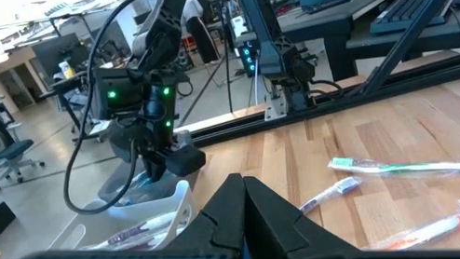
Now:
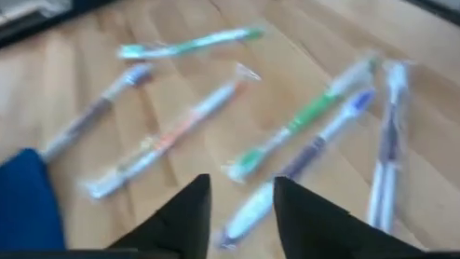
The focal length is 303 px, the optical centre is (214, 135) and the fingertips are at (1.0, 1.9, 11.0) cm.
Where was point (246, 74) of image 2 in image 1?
out of view
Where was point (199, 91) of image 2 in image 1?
[413, 215]
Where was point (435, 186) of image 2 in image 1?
out of view
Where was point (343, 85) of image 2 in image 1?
out of view
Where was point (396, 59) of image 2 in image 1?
out of view
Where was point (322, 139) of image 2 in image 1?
out of view
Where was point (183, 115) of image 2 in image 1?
[396, 235]
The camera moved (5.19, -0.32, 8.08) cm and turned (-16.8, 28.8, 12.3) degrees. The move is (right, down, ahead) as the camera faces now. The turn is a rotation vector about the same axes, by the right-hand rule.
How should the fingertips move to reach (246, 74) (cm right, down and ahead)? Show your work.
In image 1: out of view, so can't triangulate
Depth ≈ 33.2 cm
Right of the camera = (x - centre x) · depth / focal length = (246 - 214) · 33.2 / 303 = 3.5 cm
Down from the camera = (y - centre y) · depth / focal length = (74 - 135) · 33.2 / 303 = -6.7 cm
Offset = (right, down, depth) - fingertips = (3.5, -6.7, 33.2) - (1.0, 1.9, 11.0) = (2.5, -8.6, 22.2) cm
Is that point where the fingertips would close? no
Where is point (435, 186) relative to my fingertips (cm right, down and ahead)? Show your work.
In image 1: out of view, so can't triangulate
Depth ≈ 20.7 cm
Right of the camera ≈ 15.3 cm
Down from the camera ≈ 3.6 cm
Offset = (right, down, depth) - fingertips = (15.3, 3.6, 20.7) - (1.0, 1.9, 11.0) = (14.3, 1.7, 9.7) cm
Is that point where the fingertips would close? no
